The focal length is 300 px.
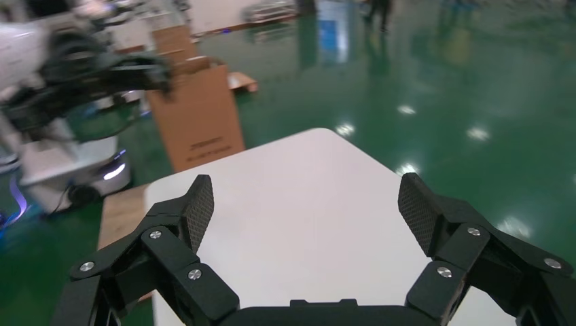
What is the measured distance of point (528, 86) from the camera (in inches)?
97.55

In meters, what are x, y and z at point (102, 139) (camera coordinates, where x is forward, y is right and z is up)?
(2.145, -1.369, 0.196)

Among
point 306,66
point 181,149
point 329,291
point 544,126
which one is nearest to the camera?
point 329,291

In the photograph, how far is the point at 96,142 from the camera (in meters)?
2.117

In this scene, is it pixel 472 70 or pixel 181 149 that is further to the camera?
pixel 472 70

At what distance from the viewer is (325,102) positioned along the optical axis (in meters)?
2.871

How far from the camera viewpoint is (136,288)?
0.318ft

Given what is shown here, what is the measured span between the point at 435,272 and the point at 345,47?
4.445 m

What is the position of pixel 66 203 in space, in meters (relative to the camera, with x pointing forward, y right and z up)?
(1.929, -1.470, -0.244)

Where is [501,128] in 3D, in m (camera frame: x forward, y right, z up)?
(2.073, 1.495, 0.266)

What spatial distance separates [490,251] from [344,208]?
549mm

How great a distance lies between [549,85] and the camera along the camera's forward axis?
242.0 centimetres

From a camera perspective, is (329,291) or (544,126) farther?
(544,126)

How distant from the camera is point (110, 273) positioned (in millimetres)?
88

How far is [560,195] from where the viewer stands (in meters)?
1.532

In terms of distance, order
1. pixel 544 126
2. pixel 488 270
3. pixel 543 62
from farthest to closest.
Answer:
1. pixel 543 62
2. pixel 544 126
3. pixel 488 270

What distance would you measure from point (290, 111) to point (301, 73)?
98.5 cm

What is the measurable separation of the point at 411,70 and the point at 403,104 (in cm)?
77.9

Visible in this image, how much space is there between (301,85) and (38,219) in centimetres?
257.7

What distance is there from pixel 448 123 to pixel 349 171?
1851mm

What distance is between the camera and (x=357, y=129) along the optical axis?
7.809 ft

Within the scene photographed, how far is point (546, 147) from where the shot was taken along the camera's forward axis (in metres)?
1.841

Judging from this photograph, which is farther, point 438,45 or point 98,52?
point 438,45
